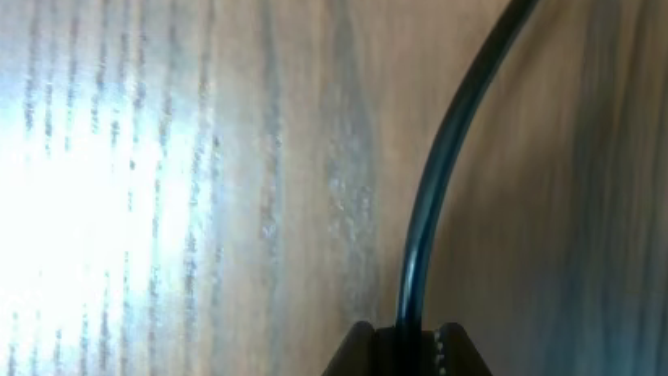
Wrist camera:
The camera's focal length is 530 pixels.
From where the picture was taken, the spot at pixel (x=203, y=59) is about 0.120 m away.
Of the two, the spot at pixel (x=430, y=179) and the spot at pixel (x=357, y=337), the one nearest the camera is the spot at pixel (x=357, y=337).
As far as I can tell, the spot at pixel (x=411, y=112) is 0.123 m from the camera.
The distance between the lens and the spot at pixel (x=667, y=300) is 0.130 m.
The camera sees the spot at pixel (x=448, y=239) at a depth of 0.126 m.
